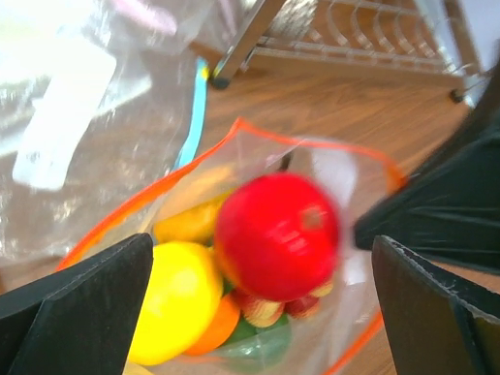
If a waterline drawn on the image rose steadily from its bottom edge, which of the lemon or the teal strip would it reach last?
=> The teal strip.
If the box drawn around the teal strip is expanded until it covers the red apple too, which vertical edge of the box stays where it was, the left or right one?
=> Left.
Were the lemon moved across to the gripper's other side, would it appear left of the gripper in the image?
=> No.
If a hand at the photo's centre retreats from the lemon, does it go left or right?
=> Right.
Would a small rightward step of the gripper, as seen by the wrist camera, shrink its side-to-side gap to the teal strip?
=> No.
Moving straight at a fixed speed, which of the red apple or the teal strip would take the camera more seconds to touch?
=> The teal strip.
